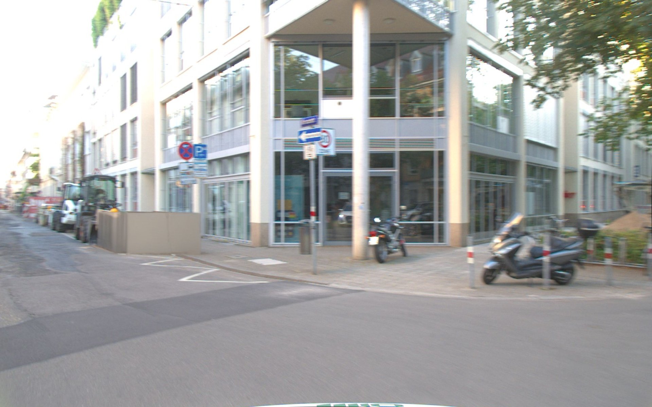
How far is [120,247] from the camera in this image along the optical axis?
1619 centimetres

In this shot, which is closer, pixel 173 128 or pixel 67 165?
pixel 173 128

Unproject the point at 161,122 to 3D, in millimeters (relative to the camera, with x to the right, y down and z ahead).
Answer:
(-8907, -3871, 28716)

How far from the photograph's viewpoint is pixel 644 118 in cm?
2241

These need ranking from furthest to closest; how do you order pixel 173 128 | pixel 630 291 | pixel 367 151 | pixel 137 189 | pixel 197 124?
pixel 137 189
pixel 173 128
pixel 197 124
pixel 367 151
pixel 630 291

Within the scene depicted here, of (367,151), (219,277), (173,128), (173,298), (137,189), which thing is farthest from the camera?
(137,189)

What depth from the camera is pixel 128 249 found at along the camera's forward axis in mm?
16254

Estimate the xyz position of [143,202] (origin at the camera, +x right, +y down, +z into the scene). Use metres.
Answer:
(-11.11, 0.15, 32.52)

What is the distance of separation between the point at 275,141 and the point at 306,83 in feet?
20.6

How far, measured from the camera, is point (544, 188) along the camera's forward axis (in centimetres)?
2617

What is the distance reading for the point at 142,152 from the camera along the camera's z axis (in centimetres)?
3246

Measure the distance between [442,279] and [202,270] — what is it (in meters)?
5.70

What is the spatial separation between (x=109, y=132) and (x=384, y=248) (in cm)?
3271

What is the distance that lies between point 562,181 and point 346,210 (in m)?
15.4

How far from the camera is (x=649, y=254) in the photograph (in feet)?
38.8

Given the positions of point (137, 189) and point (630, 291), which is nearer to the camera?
point (630, 291)

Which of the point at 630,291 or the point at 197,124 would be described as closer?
the point at 630,291

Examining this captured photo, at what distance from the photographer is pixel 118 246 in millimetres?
16193

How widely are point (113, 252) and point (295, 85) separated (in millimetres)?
10334

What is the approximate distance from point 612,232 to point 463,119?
5538 mm

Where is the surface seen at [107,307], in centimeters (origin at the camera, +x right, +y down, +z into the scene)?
(-339, 156, 831)

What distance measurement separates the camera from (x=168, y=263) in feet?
48.2

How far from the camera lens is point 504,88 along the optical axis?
75.7ft
